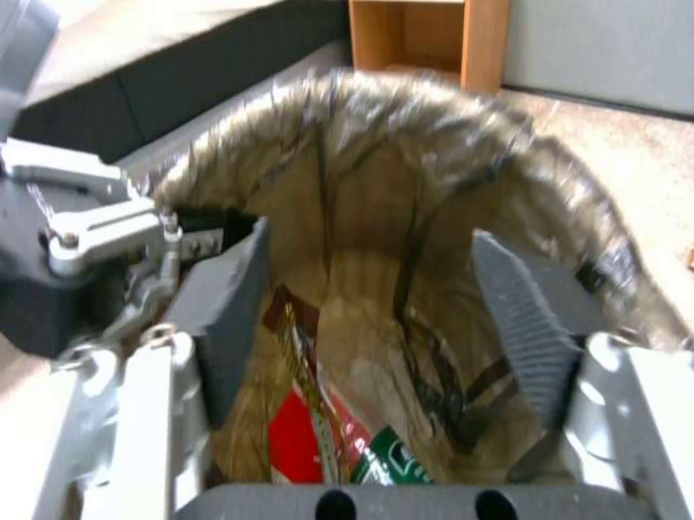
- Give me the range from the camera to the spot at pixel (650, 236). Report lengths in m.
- about 0.682 m
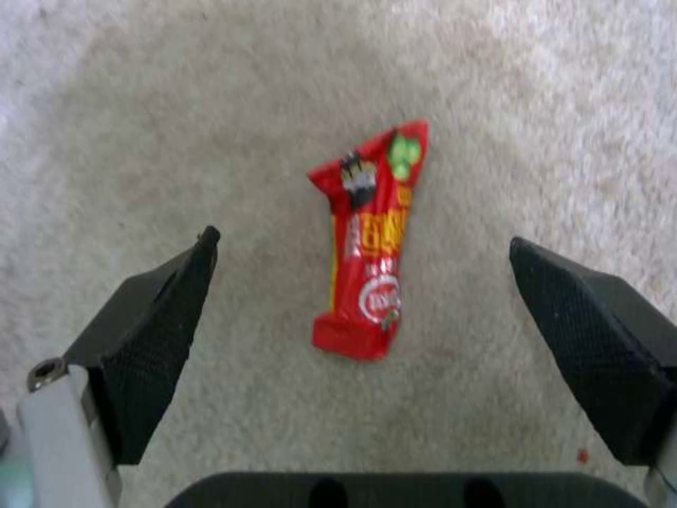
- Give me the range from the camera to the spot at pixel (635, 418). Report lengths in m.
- about 0.073 m
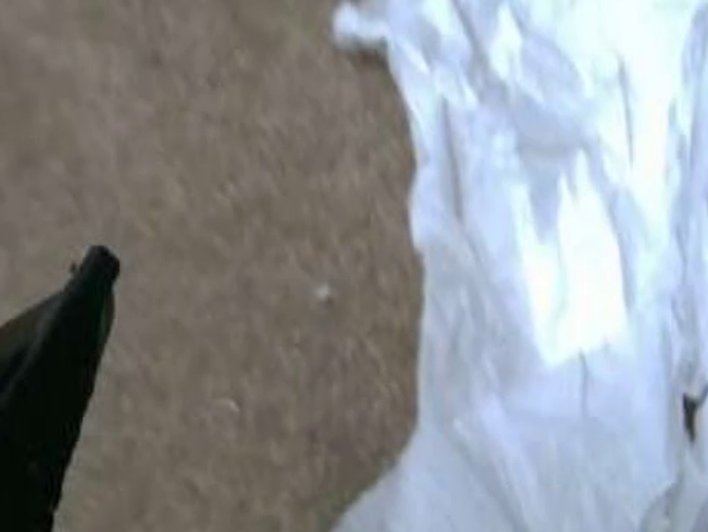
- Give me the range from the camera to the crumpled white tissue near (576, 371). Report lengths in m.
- about 0.150 m
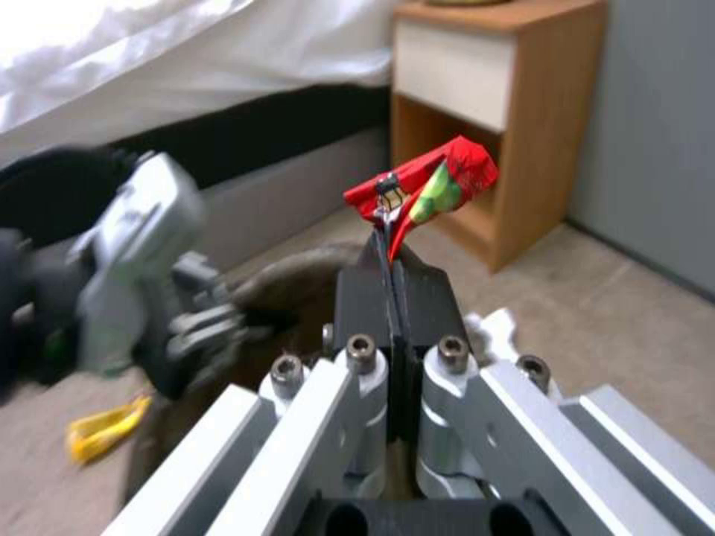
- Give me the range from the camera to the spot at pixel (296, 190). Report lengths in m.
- about 1.030 m
